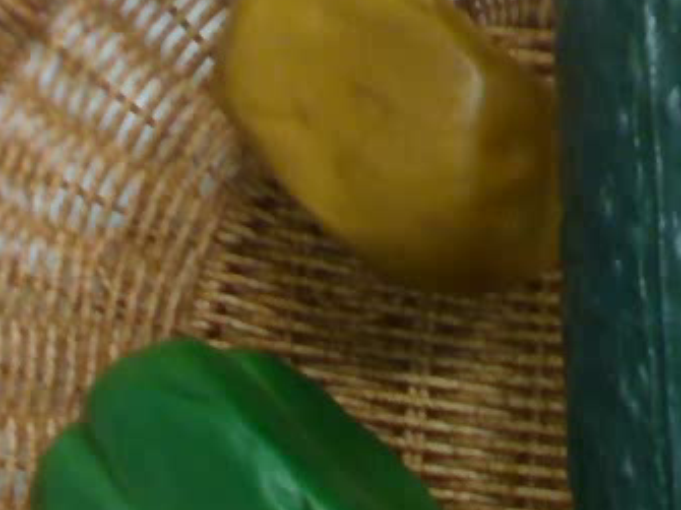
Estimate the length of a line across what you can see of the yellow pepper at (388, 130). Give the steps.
Real span ≈ 5.2 cm
Edge pixels: (312, 215), (482, 28)
Apparent span = sqrt((482 - 312)^2 + (215 - 28)^2) = 253 px
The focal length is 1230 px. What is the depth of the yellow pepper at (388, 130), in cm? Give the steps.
Distance from the camera = focal length * real span / apparent span = 1230 * 5.2 / 253 = 25.3 cm
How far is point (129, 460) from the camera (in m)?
0.243
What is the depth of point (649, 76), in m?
0.145
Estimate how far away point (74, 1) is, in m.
0.269
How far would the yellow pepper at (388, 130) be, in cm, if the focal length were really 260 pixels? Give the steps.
Distance from the camera = focal length * real span / apparent span = 260 * 5.2 / 253 = 5.3 cm
